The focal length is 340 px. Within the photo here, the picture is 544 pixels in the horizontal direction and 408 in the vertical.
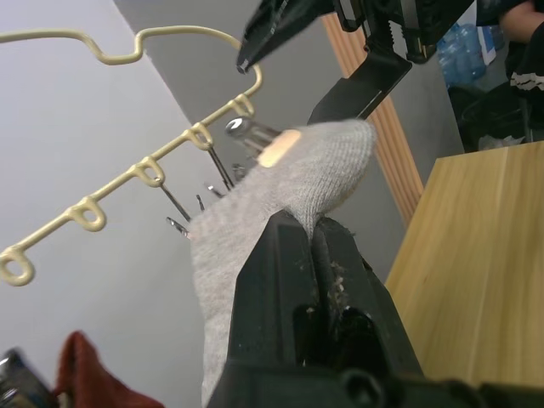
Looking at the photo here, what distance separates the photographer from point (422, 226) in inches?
18.57

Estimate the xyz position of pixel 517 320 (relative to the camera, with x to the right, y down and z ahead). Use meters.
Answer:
(0.220, 0.103, 0.298)

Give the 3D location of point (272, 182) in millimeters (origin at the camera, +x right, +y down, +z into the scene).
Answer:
(0, -8, 125)

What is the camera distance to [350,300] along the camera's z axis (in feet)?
0.212

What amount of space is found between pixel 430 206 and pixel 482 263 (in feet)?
0.487

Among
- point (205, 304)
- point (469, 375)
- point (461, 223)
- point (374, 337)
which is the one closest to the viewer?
point (374, 337)

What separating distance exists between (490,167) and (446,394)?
20.24 inches

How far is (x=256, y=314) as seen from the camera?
6.3 centimetres

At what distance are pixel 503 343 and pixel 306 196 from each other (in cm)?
30.2

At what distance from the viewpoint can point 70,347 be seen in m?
0.171

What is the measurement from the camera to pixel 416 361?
0.207 feet

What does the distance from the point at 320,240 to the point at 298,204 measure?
0.016 metres

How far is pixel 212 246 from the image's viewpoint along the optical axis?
5.76 inches

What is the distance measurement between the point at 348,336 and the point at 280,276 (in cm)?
1.7

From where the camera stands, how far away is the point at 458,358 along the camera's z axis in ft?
0.981

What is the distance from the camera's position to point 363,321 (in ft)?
0.203

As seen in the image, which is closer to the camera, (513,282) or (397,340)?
(397,340)

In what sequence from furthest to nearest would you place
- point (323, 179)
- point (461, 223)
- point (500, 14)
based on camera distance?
1. point (500, 14)
2. point (461, 223)
3. point (323, 179)

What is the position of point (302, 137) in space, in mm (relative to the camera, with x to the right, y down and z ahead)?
(12, -27, 133)

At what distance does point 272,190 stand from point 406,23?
108mm

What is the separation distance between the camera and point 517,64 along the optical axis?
820mm

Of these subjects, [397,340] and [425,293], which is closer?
[397,340]

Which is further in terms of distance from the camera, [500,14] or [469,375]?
[500,14]
